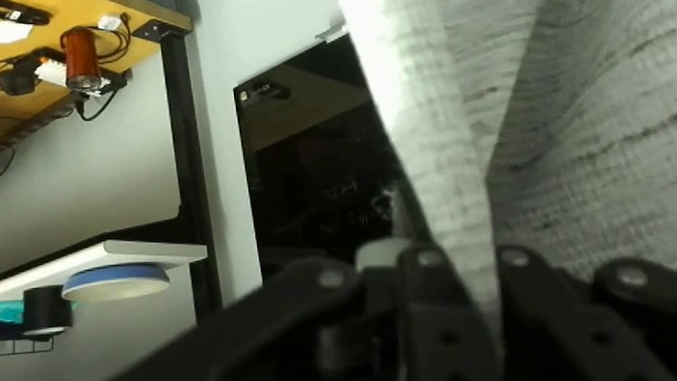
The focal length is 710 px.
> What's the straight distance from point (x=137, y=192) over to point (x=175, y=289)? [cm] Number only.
32.5
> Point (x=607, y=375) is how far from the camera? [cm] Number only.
9.4
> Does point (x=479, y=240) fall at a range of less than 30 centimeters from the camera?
Yep
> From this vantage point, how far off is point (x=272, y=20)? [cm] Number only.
179.1
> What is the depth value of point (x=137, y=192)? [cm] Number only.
188.0
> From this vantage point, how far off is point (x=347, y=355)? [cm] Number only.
12.5
